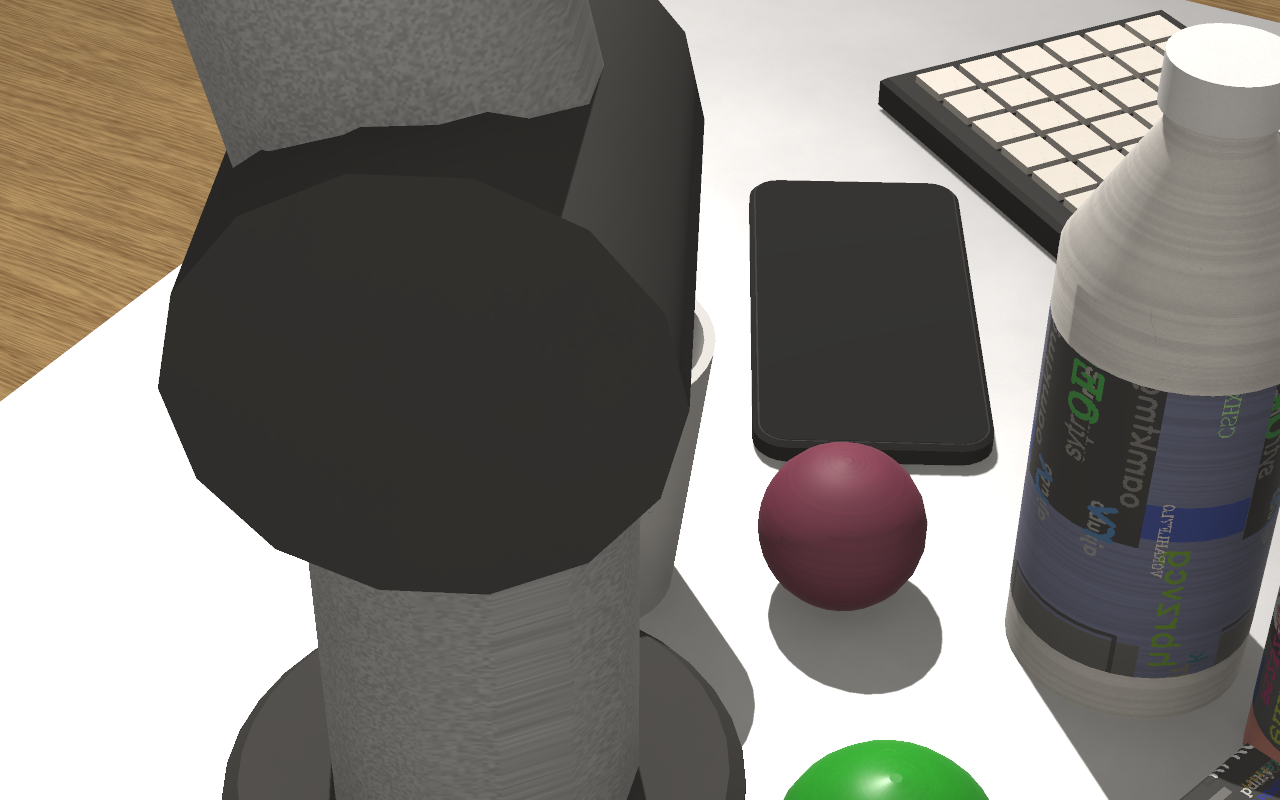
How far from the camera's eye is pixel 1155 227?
50.0 cm

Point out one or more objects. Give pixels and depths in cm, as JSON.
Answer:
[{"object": "phone", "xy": [864, 323], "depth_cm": 70.2}]

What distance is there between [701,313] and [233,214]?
0.227 m

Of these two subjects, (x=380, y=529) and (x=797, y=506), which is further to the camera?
(x=797, y=506)

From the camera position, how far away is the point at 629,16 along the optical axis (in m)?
0.428

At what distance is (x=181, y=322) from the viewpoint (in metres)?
0.378

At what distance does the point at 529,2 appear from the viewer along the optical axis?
1.223 ft

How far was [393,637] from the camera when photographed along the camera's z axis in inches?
17.51

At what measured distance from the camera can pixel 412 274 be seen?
1.211ft

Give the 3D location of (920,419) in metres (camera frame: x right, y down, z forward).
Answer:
(0.085, 0.006, 0.662)

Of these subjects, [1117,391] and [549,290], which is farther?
[1117,391]

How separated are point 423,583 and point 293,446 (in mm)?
39

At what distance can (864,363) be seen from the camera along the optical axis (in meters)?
0.685

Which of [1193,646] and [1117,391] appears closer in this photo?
[1117,391]

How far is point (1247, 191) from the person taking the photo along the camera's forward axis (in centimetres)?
49.4

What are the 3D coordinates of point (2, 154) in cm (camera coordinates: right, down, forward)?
(-72.9, -28.1, 250.1)

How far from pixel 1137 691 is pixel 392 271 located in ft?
0.918

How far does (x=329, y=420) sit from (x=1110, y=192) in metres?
0.214
